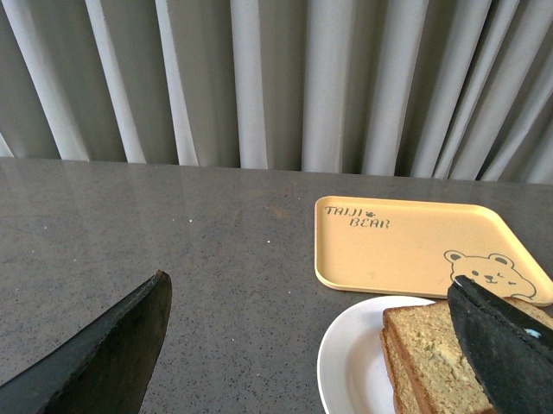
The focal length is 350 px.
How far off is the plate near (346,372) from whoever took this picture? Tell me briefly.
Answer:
Roughly 33.0 cm from the viewpoint.
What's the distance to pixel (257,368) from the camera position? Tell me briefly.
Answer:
Roughly 35.2 cm.
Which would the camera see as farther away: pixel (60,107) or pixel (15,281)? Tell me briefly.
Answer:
Pixel (60,107), I'd say.
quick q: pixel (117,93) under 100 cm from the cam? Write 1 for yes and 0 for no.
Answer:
1
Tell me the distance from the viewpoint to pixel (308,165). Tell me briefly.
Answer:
About 72.2 cm from the camera.
